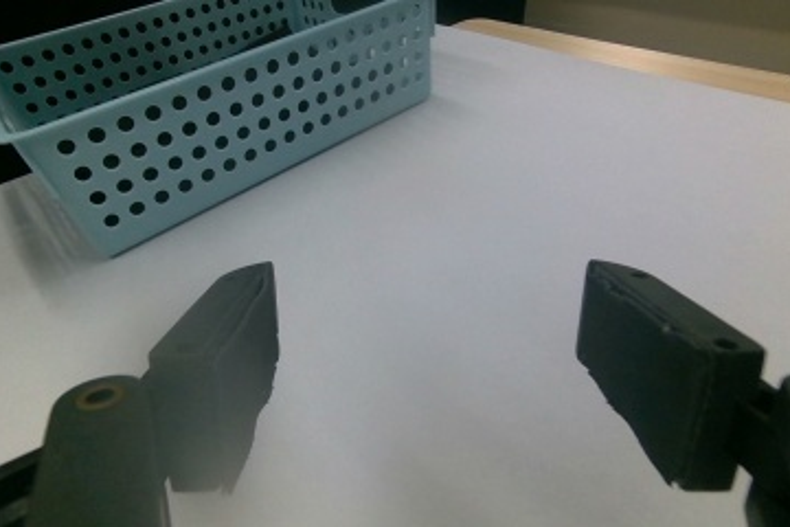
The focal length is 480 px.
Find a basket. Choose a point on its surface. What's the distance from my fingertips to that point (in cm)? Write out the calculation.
Where the fingertips would meet: pixel (423, 290), depth: about 11.2 cm
Basket: pixel (218, 108), depth: about 27.1 cm
Forward = object depth - fingertip depth = 27.1 - 11.2 = 15.9 cm
Right of the fingertips: about -10.4 cm
Down from the fingertips: about -9.4 cm
Total distance = sqrt(forward^2 + right^2 + down^2) = sqrt(15.9^2 + (-10.4)^2 + (-9.4)^2) = 21.2 cm
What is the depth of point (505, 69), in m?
0.415
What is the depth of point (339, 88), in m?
0.324
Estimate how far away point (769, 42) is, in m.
1.142
